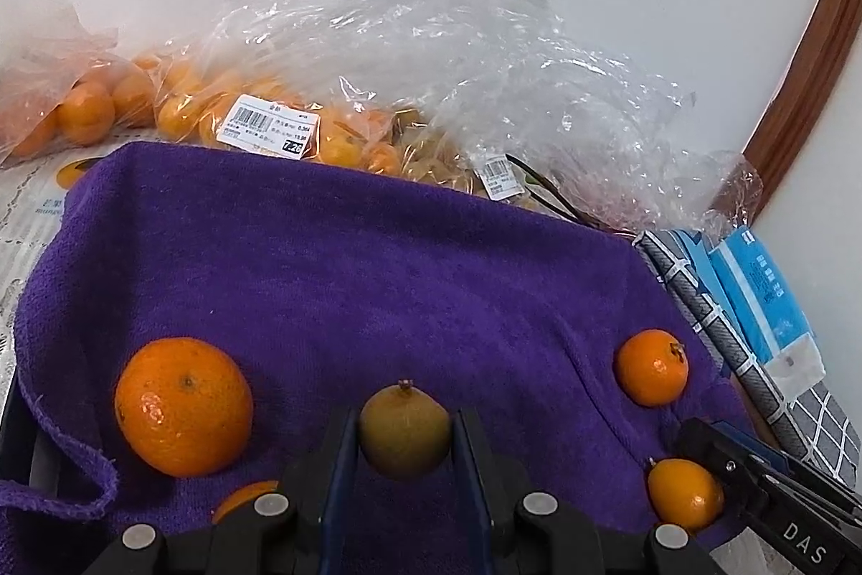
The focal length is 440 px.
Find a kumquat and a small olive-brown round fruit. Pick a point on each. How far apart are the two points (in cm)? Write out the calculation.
Kumquat: at (685, 494), depth ~ 15.3 cm
Small olive-brown round fruit: at (405, 443), depth ~ 10.6 cm
Offset across the image ~ 13.3 cm
Depth offset = 15.3 - 10.6 = 4.7 cm
Straight-line distance = sqrt(offset across the image**2 + depth offset**2) = sqrt(13.3**2 + 4.7**2) = 14.1 cm
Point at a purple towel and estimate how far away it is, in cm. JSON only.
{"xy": [339, 278], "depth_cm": 20.2}
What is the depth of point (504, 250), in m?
0.25
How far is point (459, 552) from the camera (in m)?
0.13
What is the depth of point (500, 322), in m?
0.22
